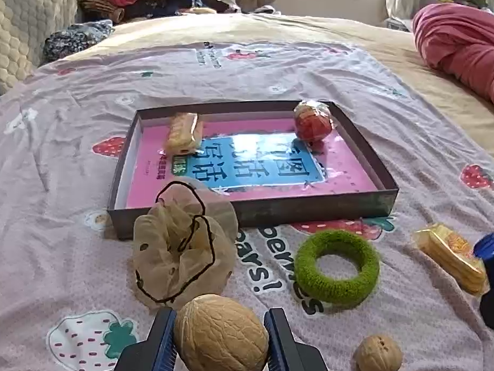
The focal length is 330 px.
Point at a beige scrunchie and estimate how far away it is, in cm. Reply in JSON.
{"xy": [184, 247], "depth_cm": 27.7}
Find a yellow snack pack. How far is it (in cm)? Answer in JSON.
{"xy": [450, 256], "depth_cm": 25.2}
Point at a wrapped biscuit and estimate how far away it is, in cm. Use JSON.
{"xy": [184, 129], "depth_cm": 41.9}
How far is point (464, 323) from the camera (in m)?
0.218
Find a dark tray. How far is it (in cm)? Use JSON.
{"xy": [369, 164], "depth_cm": 38.3}
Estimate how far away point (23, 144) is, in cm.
46.9
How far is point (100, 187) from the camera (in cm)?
38.4
